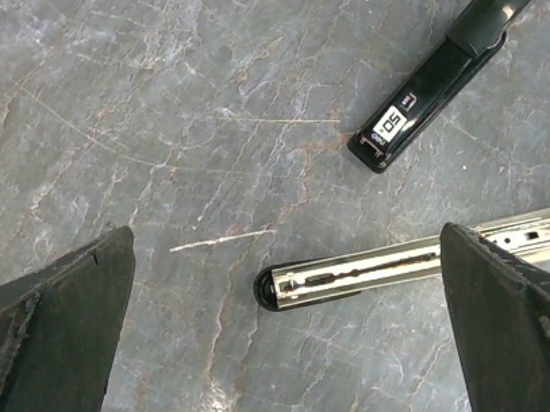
Please report the distance between the lens and point (162, 228). (Unit: metres) Roughly is fine. Format: JSON

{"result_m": 0.35}

What is the true 3D distance from point (37, 104) to point (423, 287) (metres)? Roughly is fine. Format: JSON

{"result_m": 0.29}

What's the 3D distance point (162, 228) to point (75, 289) (metres)? Roughly is fine. Format: JSON

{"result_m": 0.24}

Estimate the camera's range to point (492, 64). (Unit: metres) Roughly is fine. Format: JSON

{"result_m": 0.38}

Estimate the distance between the camera and point (345, 62). (Unit: metres) Roughly is fine. Format: JSON

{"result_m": 0.38}

depth from camera for point (75, 289)
(Unit: metres) Roughly is fine. Format: JSON

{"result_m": 0.11}

